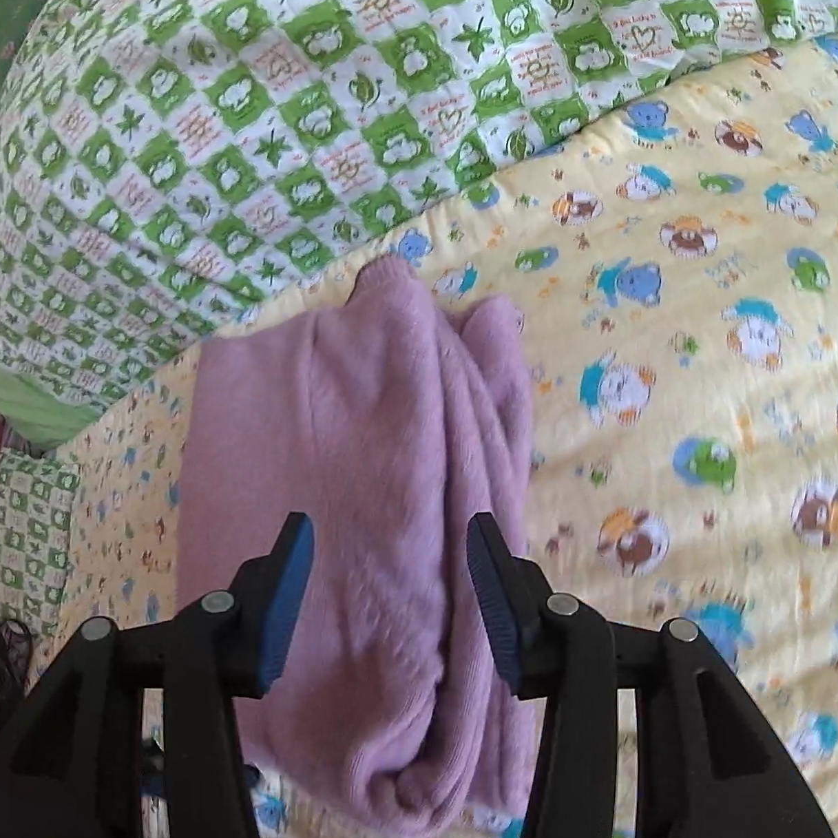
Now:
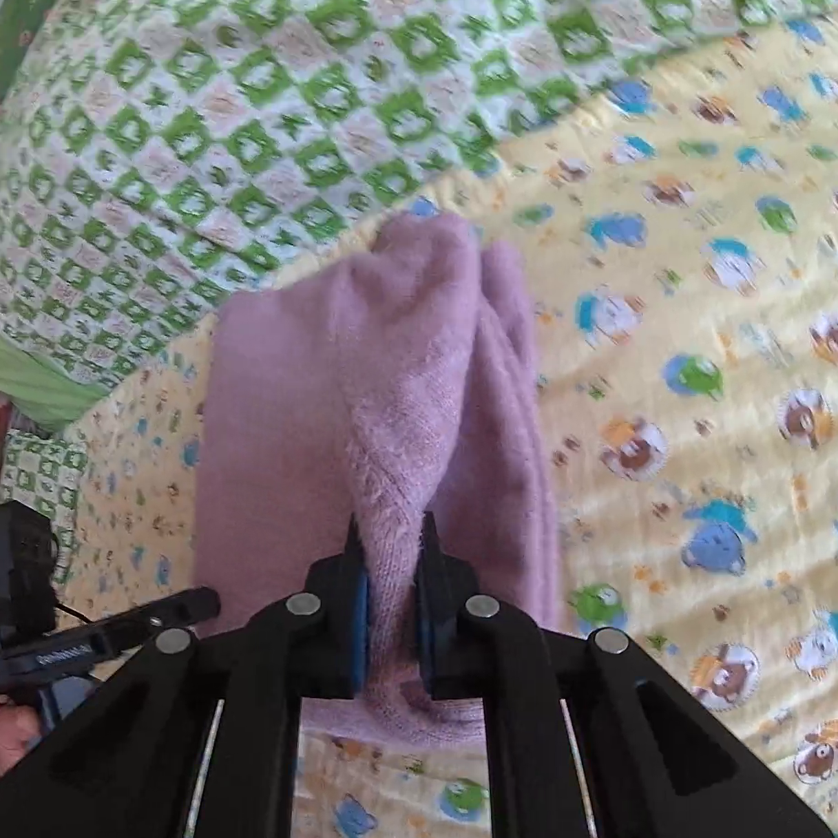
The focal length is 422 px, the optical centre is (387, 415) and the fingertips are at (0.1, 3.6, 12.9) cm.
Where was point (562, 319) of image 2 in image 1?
[563, 388]
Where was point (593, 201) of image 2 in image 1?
[603, 244]
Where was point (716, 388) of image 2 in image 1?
[728, 477]
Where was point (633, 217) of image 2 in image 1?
[647, 267]
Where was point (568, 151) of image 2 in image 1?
[576, 182]
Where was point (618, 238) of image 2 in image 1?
[630, 293]
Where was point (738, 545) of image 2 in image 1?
[733, 648]
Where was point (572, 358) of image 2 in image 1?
[571, 434]
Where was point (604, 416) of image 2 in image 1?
[604, 506]
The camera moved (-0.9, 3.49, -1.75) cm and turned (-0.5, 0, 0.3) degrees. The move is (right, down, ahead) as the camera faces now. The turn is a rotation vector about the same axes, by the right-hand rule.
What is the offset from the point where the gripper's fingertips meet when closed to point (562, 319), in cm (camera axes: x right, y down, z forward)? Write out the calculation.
Same point in image 1: (563, 388)
Lens distortion: too large to triangulate
Estimated depth ≈ 19.9 cm
Right of the camera ≈ 9.0 cm
Down from the camera ≈ -5.0 cm
From the fingertips = (right, down, depth) - fingertips = (9.0, -5.0, 19.9) - (0.1, 3.6, 12.9) = (8.9, -8.6, 7.0) cm
Between the fingers? no
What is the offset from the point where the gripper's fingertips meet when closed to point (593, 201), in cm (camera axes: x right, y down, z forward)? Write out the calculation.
Same point in image 1: (603, 244)
Lens distortion: too large to triangulate
Estimated depth ≈ 20.7 cm
Right of the camera ≈ 12.4 cm
Down from the camera ≈ -12.8 cm
From the fingertips = (right, down, depth) - fingertips = (12.4, -12.8, 20.7) - (0.1, 3.6, 12.9) = (12.3, -16.4, 7.8) cm
Between the fingers? no
